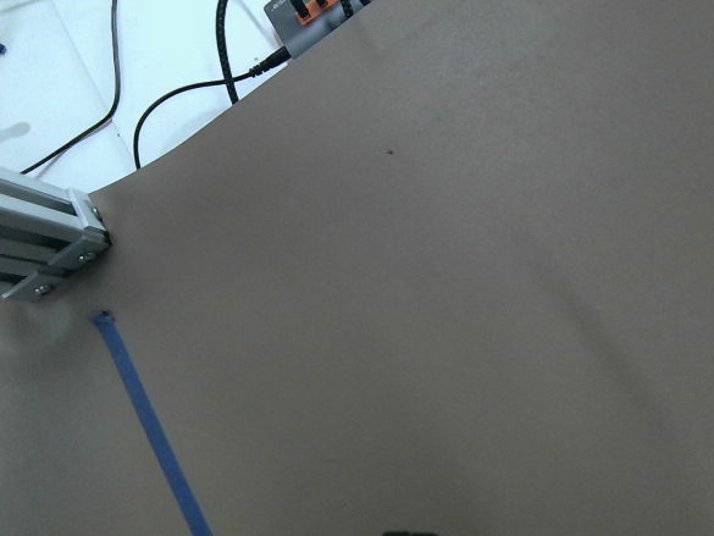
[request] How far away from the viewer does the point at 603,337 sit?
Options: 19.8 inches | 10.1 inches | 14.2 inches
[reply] 10.1 inches
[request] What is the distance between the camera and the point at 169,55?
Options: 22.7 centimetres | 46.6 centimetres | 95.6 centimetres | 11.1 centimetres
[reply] 46.6 centimetres
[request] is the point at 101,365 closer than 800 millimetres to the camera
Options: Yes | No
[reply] Yes
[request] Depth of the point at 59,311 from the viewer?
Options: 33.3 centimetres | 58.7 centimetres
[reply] 33.3 centimetres
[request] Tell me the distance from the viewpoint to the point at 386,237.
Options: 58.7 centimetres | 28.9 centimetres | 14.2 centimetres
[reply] 28.9 centimetres
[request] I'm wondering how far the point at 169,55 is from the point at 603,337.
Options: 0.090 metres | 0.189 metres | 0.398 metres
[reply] 0.398 metres
